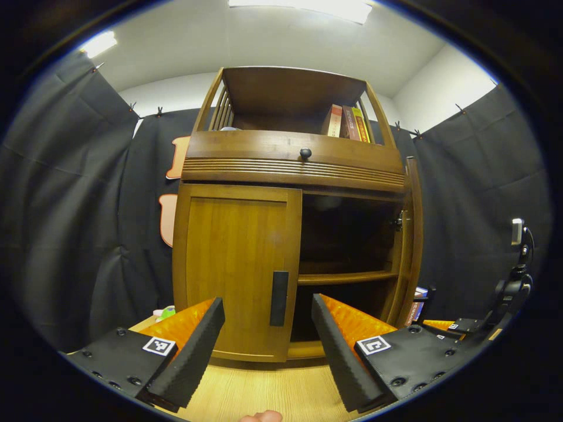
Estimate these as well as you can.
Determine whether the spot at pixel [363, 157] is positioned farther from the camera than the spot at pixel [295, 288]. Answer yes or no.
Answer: yes
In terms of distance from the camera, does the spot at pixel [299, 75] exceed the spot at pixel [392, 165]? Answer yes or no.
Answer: yes
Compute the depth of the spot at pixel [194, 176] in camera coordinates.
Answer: approx. 14.8 inches
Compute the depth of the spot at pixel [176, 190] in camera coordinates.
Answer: approx. 34.0 inches
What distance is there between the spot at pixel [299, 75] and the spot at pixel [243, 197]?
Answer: approx. 25.1 inches
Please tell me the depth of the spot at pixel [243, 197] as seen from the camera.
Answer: approx. 14.9 inches
